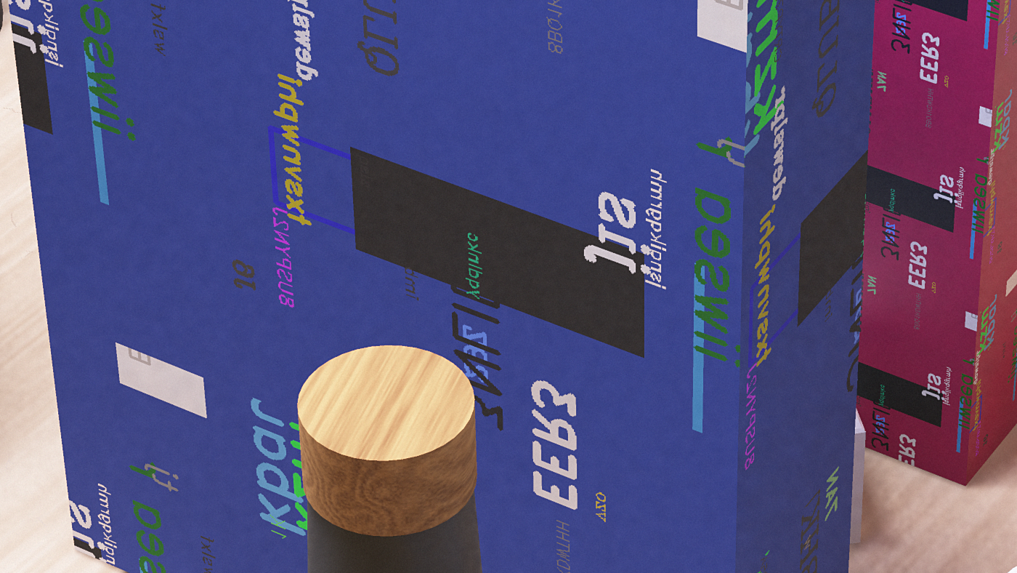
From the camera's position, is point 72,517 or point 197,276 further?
point 72,517

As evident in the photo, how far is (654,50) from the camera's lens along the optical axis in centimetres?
77.5

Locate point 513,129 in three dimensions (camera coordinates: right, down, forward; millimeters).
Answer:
(1, -32, 809)

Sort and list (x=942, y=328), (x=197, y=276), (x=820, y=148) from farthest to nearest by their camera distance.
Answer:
(x=942, y=328) > (x=197, y=276) > (x=820, y=148)

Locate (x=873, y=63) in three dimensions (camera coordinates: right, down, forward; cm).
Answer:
(8.6, -5.3, 92.9)

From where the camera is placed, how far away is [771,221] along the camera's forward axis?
80.1 centimetres

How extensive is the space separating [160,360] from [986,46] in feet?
0.673

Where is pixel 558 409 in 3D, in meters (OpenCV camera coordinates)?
(0.011, 0.027, 0.850)

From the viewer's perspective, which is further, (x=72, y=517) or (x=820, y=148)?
(x=72, y=517)

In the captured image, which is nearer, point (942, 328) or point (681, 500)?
point (681, 500)

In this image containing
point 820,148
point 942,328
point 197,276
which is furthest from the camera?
point 942,328

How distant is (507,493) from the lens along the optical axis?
875 mm

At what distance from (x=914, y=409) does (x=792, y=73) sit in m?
0.217

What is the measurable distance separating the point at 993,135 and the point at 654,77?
166 millimetres

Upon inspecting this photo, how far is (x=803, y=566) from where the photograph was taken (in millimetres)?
884

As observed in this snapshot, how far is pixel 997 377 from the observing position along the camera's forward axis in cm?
98.3

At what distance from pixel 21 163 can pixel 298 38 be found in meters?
0.290

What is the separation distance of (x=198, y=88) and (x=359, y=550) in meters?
0.212

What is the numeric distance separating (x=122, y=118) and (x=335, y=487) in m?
0.234

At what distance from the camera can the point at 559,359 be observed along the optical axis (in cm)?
84.1

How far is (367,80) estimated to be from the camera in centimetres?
82.5

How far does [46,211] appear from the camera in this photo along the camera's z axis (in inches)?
35.77

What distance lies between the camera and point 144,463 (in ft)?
3.091
